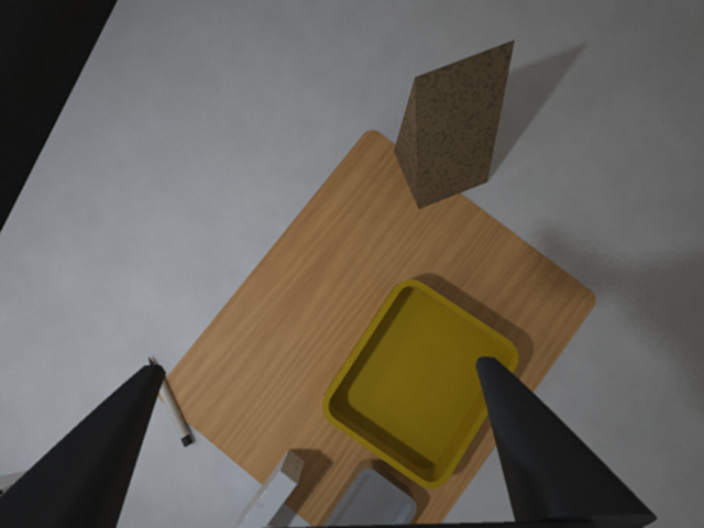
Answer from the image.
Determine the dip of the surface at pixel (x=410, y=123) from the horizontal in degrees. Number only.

90

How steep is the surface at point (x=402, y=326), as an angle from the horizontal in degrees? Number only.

0

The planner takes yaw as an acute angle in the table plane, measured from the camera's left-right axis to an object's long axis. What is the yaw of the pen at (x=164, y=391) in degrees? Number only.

63

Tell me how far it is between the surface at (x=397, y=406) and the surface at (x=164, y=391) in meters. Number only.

0.225

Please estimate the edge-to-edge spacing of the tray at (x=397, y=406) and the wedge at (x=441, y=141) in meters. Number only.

0.075

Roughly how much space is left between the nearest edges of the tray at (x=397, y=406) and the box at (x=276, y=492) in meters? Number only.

0.050

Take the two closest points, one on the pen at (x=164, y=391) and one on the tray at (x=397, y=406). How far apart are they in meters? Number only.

0.131

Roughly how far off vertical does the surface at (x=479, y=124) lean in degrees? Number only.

27

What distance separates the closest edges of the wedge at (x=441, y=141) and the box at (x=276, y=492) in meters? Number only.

0.268

